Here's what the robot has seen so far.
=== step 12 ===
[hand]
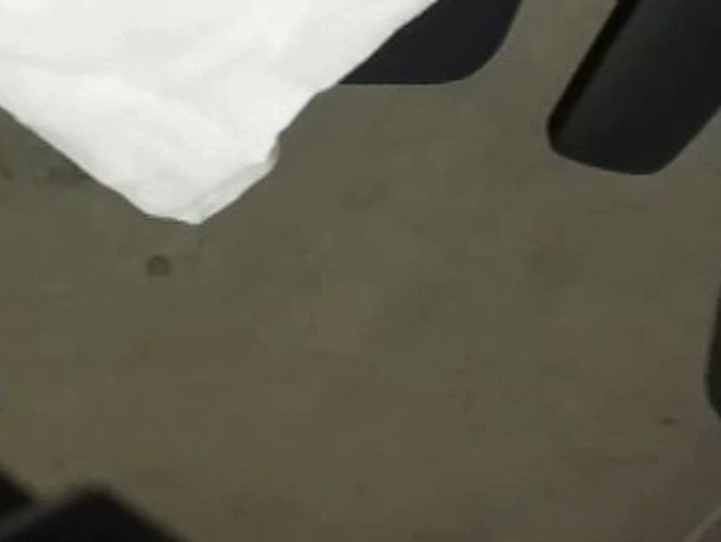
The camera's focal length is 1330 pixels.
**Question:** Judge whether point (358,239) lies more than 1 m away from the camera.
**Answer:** Yes

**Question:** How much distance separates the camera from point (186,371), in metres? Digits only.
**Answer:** 1.84

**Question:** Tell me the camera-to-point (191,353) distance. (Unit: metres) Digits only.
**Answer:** 1.81

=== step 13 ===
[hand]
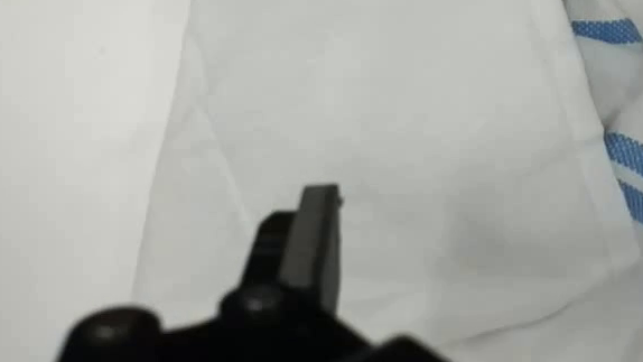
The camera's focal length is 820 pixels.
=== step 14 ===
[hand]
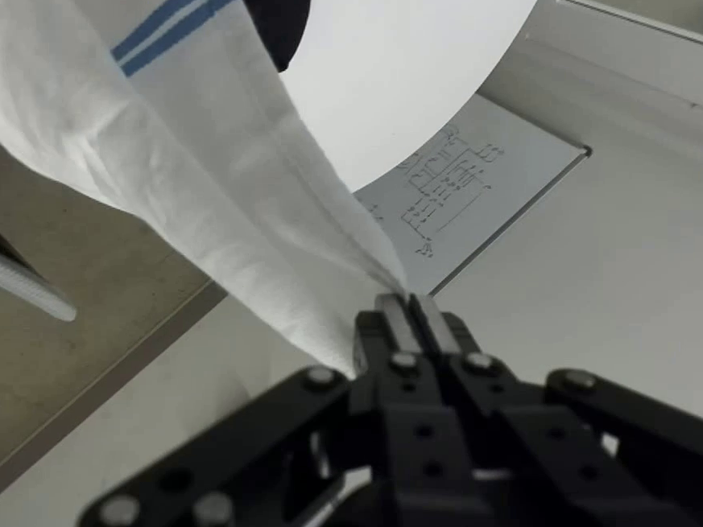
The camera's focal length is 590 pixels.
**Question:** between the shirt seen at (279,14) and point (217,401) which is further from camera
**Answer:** point (217,401)

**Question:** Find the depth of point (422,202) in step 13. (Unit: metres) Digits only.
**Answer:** 0.31

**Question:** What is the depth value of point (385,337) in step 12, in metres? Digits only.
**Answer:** 1.83

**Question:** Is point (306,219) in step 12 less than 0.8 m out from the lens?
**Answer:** No

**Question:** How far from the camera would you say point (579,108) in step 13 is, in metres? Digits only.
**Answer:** 0.30

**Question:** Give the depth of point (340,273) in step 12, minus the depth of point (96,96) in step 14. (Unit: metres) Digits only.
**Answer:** 1.55

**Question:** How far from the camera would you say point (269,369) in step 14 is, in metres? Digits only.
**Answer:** 1.67

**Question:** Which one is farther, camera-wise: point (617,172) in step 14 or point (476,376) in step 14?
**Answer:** point (617,172) in step 14

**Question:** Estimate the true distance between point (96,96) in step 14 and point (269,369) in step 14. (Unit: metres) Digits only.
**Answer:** 1.52

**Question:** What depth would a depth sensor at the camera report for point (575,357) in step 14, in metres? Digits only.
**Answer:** 1.44

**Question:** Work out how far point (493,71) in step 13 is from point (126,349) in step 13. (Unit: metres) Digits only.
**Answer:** 0.23

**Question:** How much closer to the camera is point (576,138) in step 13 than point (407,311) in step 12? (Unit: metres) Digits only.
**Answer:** 1.51

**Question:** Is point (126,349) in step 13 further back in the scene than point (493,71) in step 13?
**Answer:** No

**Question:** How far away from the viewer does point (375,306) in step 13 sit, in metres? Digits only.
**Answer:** 0.31

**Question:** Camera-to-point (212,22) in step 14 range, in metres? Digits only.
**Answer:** 0.20

